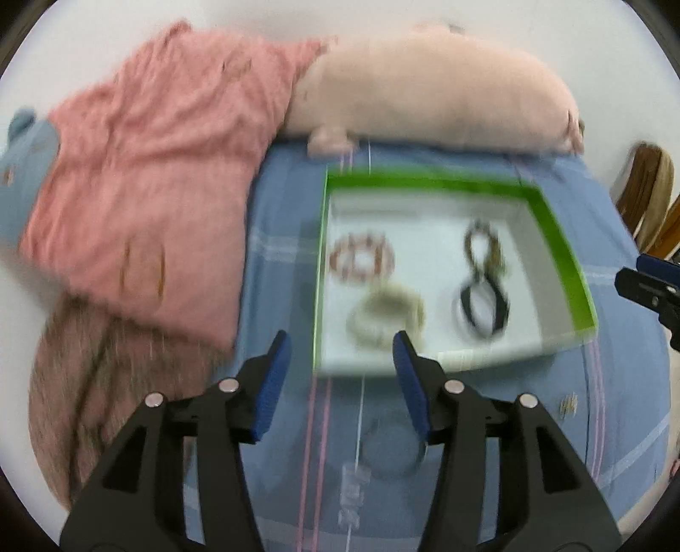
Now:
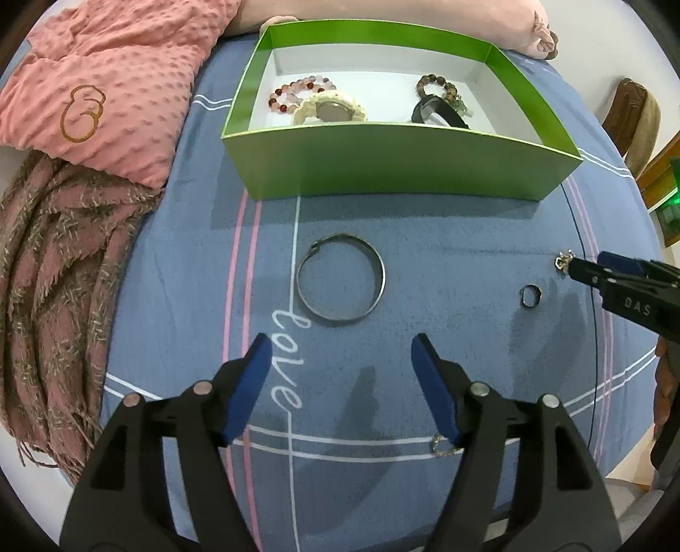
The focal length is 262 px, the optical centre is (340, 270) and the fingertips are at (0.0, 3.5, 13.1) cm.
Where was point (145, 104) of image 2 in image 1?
[206, 260]
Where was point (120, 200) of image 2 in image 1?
[192, 358]
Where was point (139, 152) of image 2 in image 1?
[207, 317]
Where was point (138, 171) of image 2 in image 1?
[208, 335]
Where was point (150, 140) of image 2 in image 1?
[216, 304]
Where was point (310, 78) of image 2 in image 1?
[367, 233]
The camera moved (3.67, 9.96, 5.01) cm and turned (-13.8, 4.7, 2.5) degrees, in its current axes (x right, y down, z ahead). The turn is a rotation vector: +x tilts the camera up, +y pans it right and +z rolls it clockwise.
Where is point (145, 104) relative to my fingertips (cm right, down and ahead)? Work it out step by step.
In image 1: (206, 260)
Lens distortion: too large to triangulate
Depth by eye ≈ 15.2 cm
Right of the camera ≈ -18.0 cm
Down from the camera ≈ -15.3 cm
From the fingertips = (right, down, depth) − fingertips = (-18.0, -15.3, 15.2) − (0.0, 3.5, 13.1) = (-18.0, -18.8, 2.1) cm
Between the fingers? no
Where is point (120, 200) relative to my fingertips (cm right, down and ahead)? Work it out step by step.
In image 1: (192, 358)
Lens distortion: too large to triangulate
Depth by eye ≈ 16.2 cm
Right of the camera ≈ -19.3 cm
Down from the camera ≈ -6.2 cm
From the fingertips = (right, down, depth) − fingertips = (-19.3, -6.2, 16.2) − (0.0, 3.5, 13.1) = (-19.3, -9.7, 3.1) cm
Between the fingers? no
